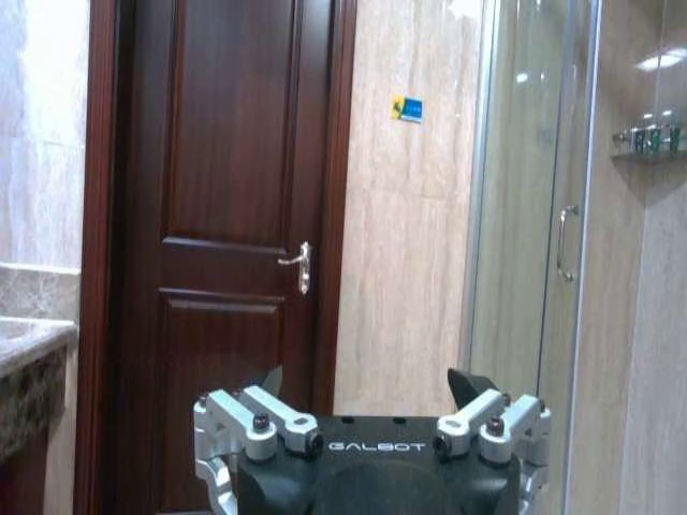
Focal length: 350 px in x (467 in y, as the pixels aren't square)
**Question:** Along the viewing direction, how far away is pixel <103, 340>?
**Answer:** Around 1.09 m.

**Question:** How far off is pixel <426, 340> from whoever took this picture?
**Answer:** Around 1.35 m.

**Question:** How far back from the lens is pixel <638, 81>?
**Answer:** Around 1.41 m.

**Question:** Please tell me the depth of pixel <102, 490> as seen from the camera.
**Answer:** Around 1.13 m.

